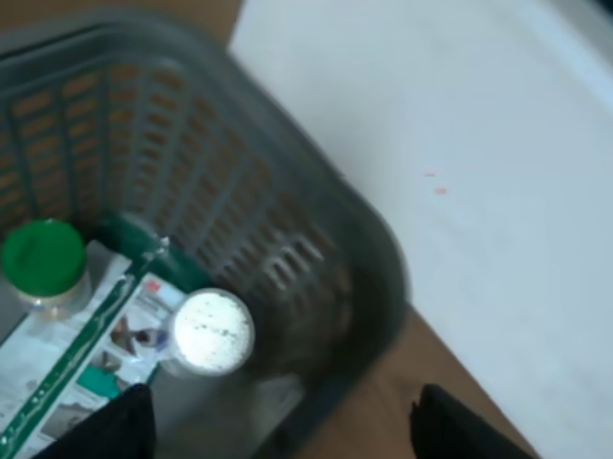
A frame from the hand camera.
Q1. How much left-right adjustment before the fingers are lined up with the green-lidded jar?
A1. It comes to 0.210 m to the left.

Q2. How far does the arm still need to advance before the fingertips are even with the green-lidded jar?
A2. Estimated 0.277 m.

